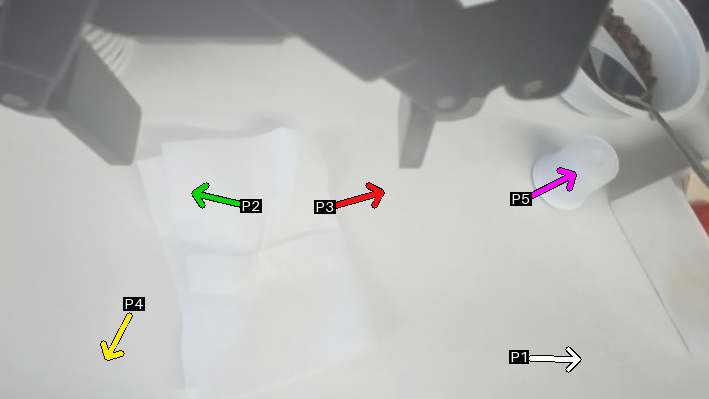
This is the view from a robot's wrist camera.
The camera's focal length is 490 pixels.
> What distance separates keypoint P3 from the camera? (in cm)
35.4 centimeters.
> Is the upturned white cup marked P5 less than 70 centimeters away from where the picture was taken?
Yes.
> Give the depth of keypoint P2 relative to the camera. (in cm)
31.8 centimeters.
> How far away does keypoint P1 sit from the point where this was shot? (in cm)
35.4 centimeters.
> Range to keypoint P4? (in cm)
27.8 centimeters.
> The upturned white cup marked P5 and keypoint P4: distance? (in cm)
33.3 centimeters.
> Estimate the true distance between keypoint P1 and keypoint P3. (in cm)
19.0 centimeters.
